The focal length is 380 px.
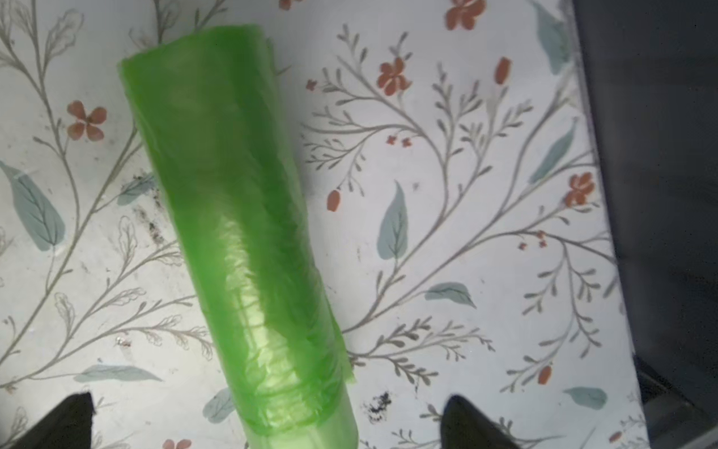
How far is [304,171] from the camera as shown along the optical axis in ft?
0.493

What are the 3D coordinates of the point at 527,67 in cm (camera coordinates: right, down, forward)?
(6.6, -6.1, 17.4)

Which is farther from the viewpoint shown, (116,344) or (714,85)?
(714,85)

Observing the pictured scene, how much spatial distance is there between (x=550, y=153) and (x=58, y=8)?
7.93 inches

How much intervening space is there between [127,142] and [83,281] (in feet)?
0.178

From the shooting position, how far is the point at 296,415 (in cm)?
13.3

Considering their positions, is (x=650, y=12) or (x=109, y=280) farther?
(x=650, y=12)

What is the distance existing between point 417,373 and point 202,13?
0.580ft

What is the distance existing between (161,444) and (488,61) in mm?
208

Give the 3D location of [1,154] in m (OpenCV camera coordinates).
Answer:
(-0.123, -0.022, 0.107)

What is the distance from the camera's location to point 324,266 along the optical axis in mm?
166

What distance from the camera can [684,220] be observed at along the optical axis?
0.243 metres

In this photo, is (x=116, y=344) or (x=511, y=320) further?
(x=511, y=320)

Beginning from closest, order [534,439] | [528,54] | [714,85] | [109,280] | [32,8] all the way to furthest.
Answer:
[32,8] → [109,280] → [528,54] → [714,85] → [534,439]

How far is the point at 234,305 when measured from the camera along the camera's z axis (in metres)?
0.116

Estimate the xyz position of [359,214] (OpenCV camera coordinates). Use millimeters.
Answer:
(-2, -4, 165)

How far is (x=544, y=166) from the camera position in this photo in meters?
0.191

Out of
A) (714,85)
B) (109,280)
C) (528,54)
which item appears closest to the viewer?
(109,280)

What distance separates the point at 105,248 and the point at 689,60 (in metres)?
0.256

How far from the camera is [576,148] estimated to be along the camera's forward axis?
19.4 centimetres

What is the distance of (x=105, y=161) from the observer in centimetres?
12.1

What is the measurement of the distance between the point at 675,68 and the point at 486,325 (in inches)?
5.35
